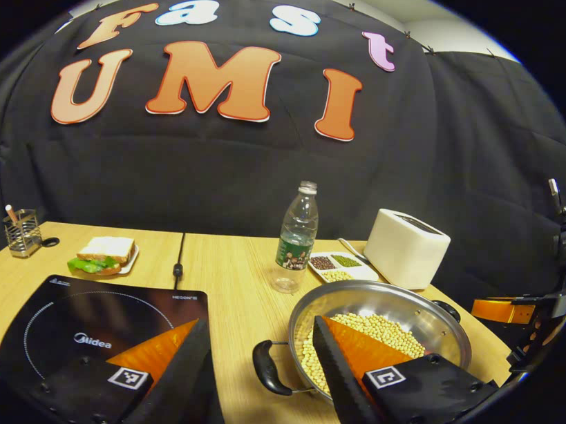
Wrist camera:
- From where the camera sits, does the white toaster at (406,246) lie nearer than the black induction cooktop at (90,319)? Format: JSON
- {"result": false}
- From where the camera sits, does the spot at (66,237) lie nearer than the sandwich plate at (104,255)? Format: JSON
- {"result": false}
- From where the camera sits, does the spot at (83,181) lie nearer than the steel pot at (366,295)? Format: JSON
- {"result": false}
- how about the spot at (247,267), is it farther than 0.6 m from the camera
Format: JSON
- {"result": false}
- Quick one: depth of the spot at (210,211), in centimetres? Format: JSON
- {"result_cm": 67.8}
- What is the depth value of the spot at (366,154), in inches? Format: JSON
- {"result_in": 30.2}
